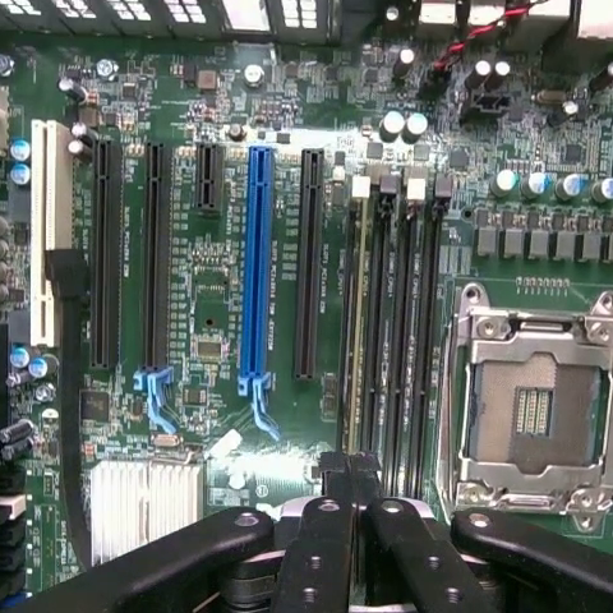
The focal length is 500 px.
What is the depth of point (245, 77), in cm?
19.8
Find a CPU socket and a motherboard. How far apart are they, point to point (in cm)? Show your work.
CPU socket: at (547, 373), depth ≈ 20.5 cm
Motherboard: at (354, 252), depth ≈ 20.4 cm
Gap across the image ≈ 9.3 cm
Depth gap = 20.5 - 20.4 = 0.1 cm
Distance = √(gap across the image² + depth gap²) = √(9.3² + 0.1²) = 9.3 cm
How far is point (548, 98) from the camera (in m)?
0.197
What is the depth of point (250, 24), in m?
0.186
